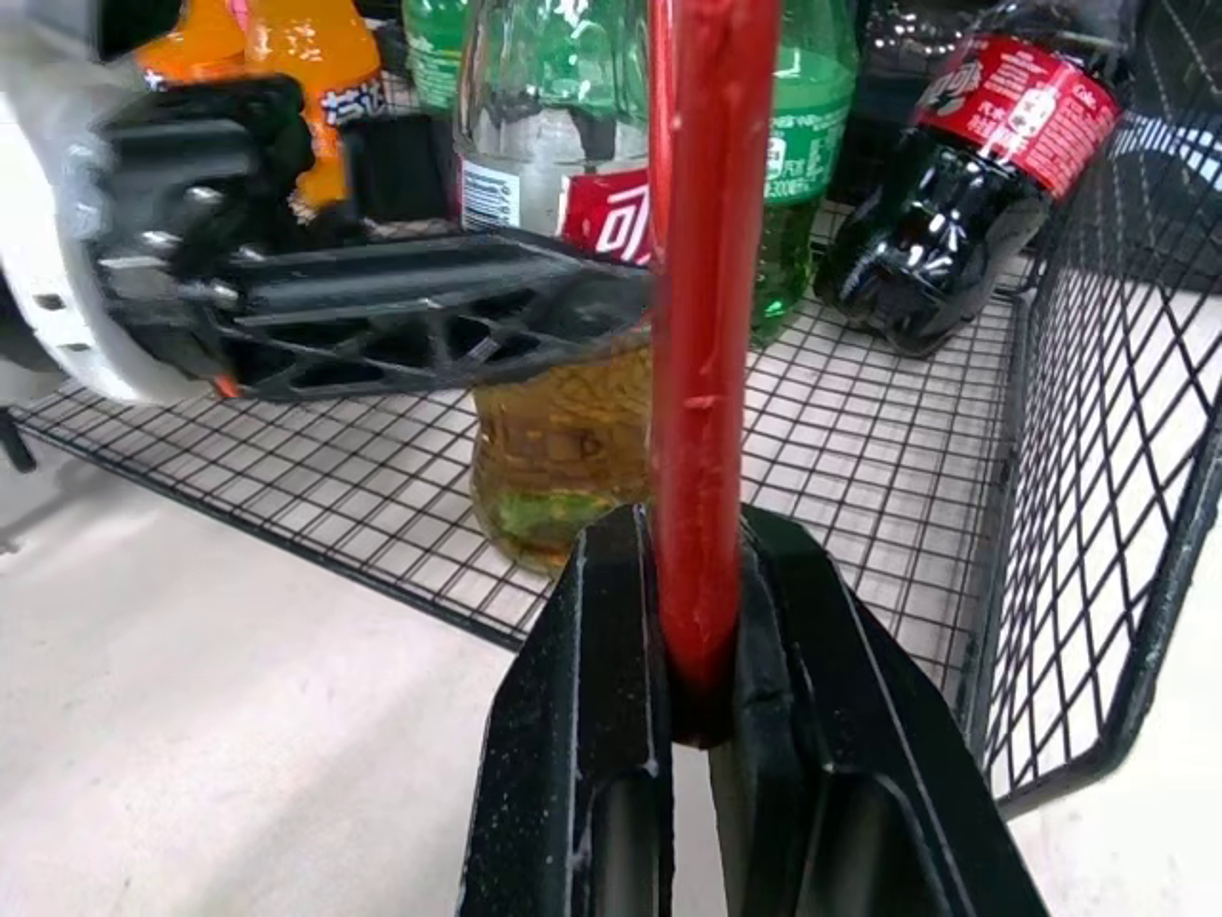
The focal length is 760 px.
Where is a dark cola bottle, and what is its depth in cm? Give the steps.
Location: (965, 161)
Endpoints: (917, 111), (1052, 205)
Size in pixels = √((1052 − 917)² + (205 − 111)²) = 165 px
Real size ≈ 5.6 cm
Depth = focal length × real size ÷ size in pixels = 760 × 5.6 ÷ 165 = 25.8 cm
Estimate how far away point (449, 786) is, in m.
0.164
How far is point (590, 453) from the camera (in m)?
0.184
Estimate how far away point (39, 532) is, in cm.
22.0
